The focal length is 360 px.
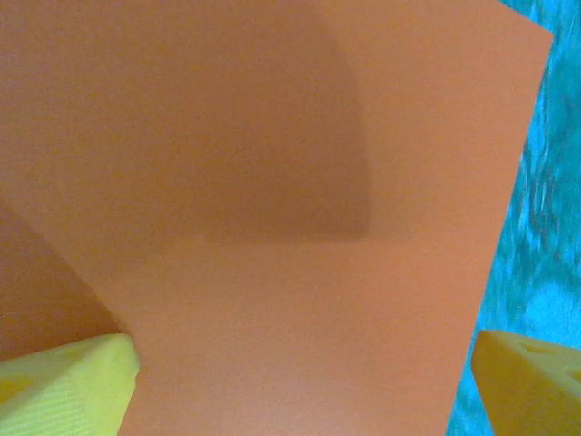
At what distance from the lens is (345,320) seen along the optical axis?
4.65 inches

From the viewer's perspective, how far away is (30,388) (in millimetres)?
64

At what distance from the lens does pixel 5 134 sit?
0.08 meters

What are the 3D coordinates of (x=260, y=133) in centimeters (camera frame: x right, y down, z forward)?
(-1.0, -2.3, 9.7)

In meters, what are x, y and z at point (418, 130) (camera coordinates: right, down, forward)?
(0.040, -0.028, 0.115)

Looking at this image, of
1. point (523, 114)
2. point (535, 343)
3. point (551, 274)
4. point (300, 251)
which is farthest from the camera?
point (551, 274)

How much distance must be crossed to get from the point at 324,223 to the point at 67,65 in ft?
0.25

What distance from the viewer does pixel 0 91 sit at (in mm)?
76

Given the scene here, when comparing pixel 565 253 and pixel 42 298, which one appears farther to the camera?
pixel 565 253

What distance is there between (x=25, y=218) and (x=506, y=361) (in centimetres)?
11.3

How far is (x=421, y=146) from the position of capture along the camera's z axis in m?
0.12

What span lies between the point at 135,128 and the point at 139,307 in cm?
4.6

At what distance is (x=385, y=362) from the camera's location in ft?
0.42

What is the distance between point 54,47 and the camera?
0.08 meters

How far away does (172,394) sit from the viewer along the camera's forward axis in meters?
0.10

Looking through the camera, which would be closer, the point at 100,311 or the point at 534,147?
the point at 100,311

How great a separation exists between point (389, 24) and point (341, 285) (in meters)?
0.08

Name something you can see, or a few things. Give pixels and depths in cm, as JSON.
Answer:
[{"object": "sheet", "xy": [272, 181], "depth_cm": 10.1}]
